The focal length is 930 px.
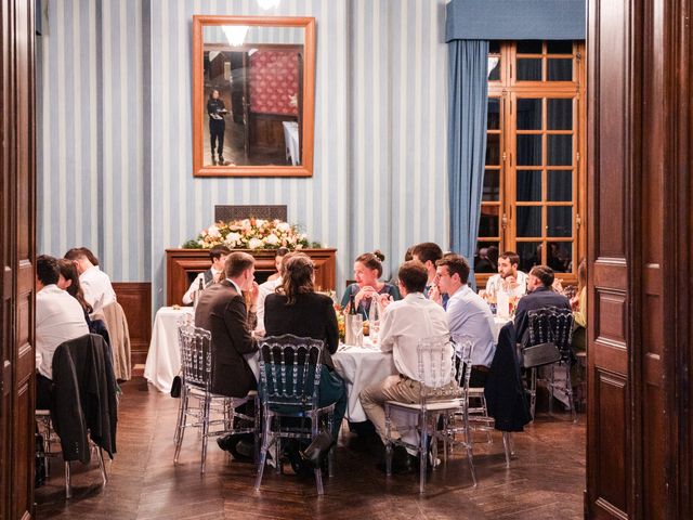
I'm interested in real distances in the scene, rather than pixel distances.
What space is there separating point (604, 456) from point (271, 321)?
2.11 metres

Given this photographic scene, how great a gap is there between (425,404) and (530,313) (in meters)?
2.01

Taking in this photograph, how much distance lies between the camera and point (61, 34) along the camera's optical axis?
9.94 m

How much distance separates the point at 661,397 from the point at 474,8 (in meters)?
7.16

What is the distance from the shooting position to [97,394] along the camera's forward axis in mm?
5000

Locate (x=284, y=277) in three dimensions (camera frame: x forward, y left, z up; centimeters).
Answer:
(539, 36, -10)

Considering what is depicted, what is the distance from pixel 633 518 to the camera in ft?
12.3

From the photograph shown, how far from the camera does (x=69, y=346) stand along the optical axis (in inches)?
194

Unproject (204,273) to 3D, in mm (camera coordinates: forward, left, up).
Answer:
(8602, 1324, -126)

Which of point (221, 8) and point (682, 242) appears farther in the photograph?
point (221, 8)

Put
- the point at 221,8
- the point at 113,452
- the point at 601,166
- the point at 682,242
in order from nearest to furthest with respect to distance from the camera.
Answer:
the point at 682,242
the point at 601,166
the point at 113,452
the point at 221,8

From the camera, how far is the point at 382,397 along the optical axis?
5484mm

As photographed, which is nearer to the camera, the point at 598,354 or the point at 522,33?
the point at 598,354

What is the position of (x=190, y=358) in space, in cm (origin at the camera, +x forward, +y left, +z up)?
(572, 97, -61)

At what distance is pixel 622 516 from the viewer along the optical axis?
12.8 ft

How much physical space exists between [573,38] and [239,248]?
13.9 ft

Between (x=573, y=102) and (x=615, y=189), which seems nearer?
(x=615, y=189)

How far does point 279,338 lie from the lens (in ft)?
16.9

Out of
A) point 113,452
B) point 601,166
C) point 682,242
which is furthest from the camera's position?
point 113,452

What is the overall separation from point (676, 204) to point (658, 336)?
1.77 feet

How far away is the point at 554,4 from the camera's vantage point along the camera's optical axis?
1002cm

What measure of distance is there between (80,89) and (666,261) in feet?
26.0

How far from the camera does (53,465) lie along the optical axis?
5.79 meters
